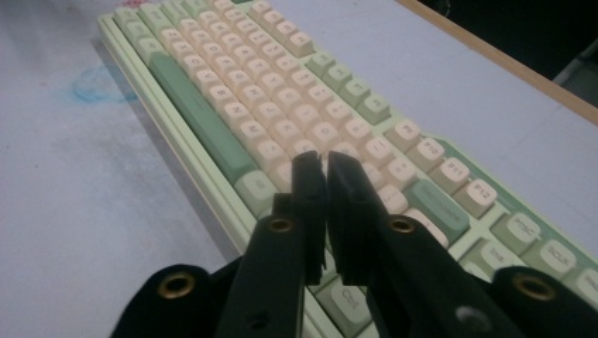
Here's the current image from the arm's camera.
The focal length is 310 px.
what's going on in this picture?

a black gripper is held over a green and cream keyboard lying on a pale, slightly marked table.

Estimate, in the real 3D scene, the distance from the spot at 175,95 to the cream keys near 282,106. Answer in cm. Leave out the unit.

6.9

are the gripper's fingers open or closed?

nearly closed

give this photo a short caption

gripper over a pastel keyboard

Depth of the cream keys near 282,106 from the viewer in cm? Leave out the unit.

20.4

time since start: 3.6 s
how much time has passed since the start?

3.6 s

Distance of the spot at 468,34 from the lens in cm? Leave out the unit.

45.7

